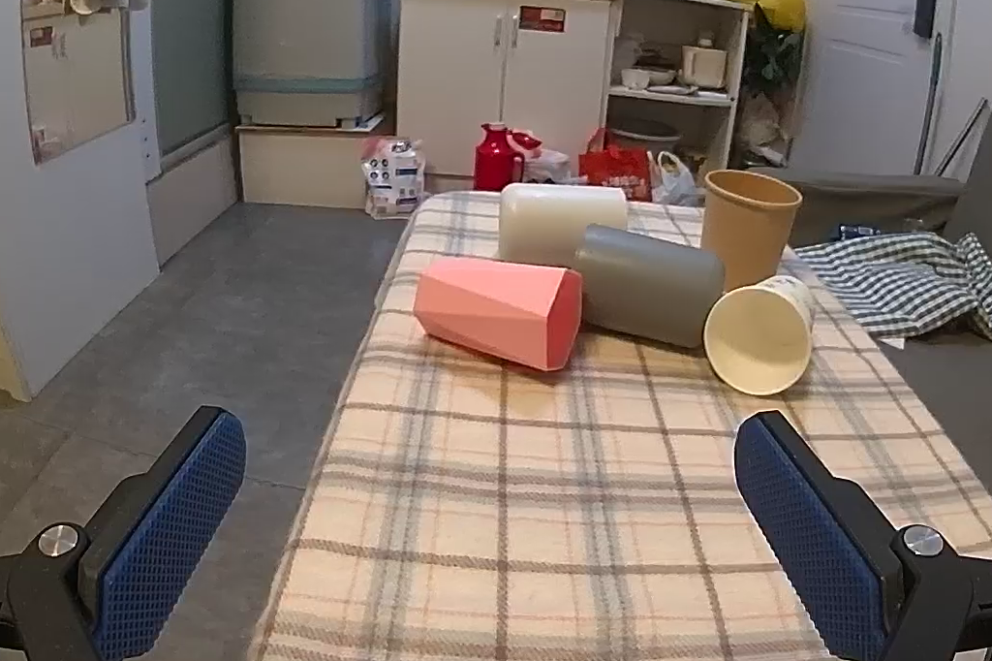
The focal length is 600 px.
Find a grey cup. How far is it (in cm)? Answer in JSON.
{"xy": [647, 286], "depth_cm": 38.6}
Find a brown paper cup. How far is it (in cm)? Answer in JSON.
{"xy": [750, 212], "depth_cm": 44.9}
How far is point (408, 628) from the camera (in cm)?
20.0
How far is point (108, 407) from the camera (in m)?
0.97
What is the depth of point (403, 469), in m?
0.28
